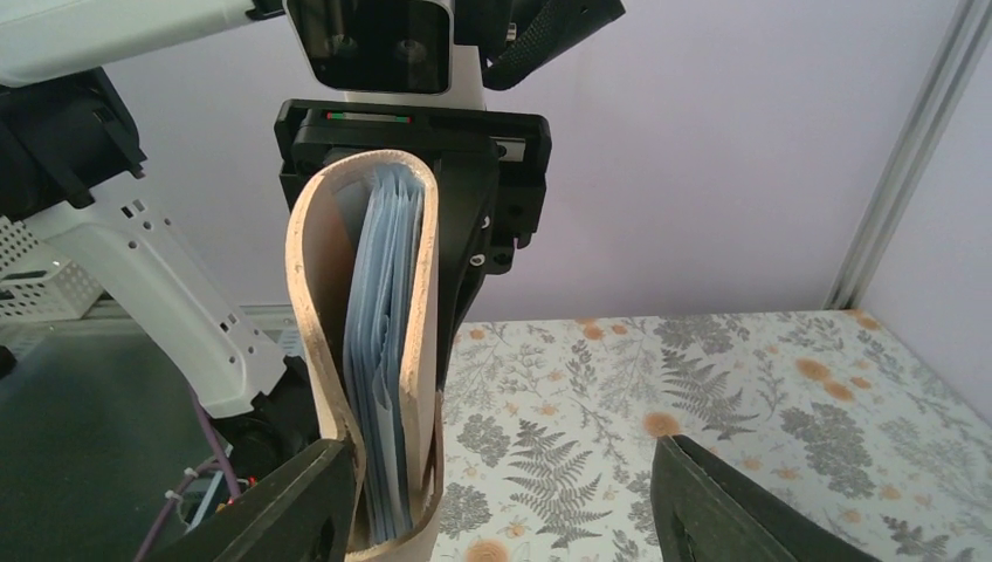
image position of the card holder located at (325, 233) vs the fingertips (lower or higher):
Higher
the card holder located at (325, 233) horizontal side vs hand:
Left
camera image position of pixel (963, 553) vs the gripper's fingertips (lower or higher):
Lower
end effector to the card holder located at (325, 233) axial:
3 centimetres
